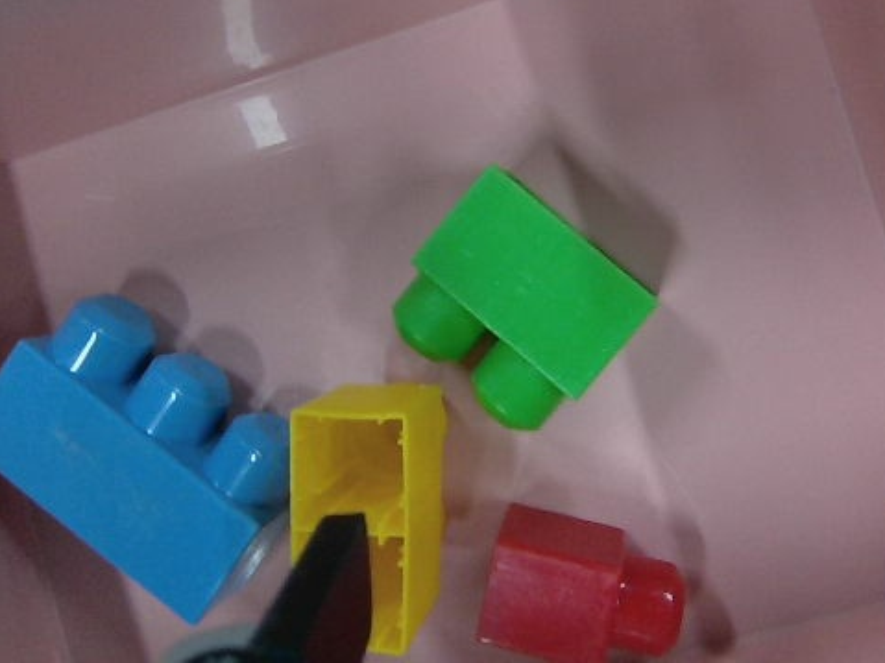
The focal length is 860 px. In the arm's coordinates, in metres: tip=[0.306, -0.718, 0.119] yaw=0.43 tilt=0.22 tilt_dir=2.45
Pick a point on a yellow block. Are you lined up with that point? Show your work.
Yellow block: pixel (366, 442)
Going straight down, the gripper lands at: (636, 429)
Error right in the picture ≈ -0.077 m
Error up in the picture ≈ 0.003 m
Picture right, in the arm's axes = (cos(yaw), sin(yaw)) = (cos(0.43), sin(0.43)) = (0.909, 0.417)
Picture up, in the arm's axes = (-sin(yaw), cos(yaw)) = (-0.417, 0.909)
Move = error right · picture right + error up · picture up = -0.077 · (0.909, 0.417) + 0.003 · (-0.417, 0.909) = (-0.071, -0.029) m
Goal = tip + move = (0.306, -0.718) + (-0.071, -0.029) = (0.235, -0.747) m
Length of the move = √((-0.071)² + (-0.029)²) = 0.077 m
Lined up (within 0.02 m)? 0.077 ≥ 0.02, so no
